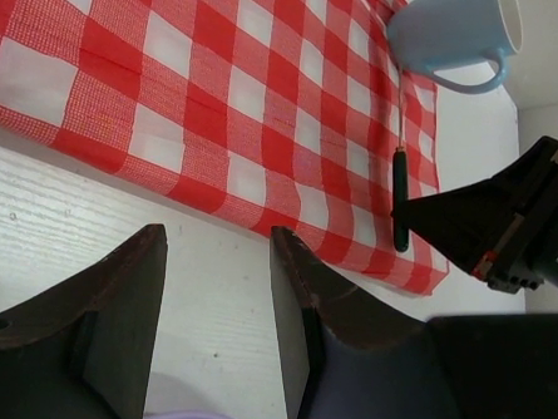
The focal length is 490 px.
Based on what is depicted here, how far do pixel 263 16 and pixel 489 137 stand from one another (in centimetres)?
51.1

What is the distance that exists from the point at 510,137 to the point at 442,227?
537 mm

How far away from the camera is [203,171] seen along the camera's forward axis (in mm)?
251

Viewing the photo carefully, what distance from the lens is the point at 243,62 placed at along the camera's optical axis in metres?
0.294

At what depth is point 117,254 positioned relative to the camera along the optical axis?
115mm

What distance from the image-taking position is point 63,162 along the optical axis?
0.212 metres

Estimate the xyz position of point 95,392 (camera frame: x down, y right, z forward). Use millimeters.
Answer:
(29, -29, 77)

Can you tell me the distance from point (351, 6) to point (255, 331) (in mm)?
283

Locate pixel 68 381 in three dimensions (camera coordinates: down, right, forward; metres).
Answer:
(0.023, -0.028, 0.065)

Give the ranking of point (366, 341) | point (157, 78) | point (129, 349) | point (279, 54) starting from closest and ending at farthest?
point (366, 341) < point (129, 349) < point (157, 78) < point (279, 54)

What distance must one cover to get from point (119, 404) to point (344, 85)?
33.5cm

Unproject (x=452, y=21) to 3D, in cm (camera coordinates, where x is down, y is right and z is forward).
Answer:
(-16.5, 15.2, 43.3)

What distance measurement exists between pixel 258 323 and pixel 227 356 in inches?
1.25

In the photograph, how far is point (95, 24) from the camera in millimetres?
207

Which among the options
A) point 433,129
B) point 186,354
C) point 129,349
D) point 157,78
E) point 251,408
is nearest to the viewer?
point 129,349

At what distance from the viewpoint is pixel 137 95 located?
22.3 cm

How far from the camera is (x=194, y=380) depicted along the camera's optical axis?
0.859 feet

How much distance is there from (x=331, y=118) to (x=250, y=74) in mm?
92

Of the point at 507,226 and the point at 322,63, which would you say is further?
the point at 322,63

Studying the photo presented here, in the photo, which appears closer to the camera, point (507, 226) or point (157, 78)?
point (157, 78)

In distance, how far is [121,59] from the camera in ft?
0.712

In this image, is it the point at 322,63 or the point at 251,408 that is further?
the point at 322,63

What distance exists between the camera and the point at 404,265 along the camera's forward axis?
1.360ft
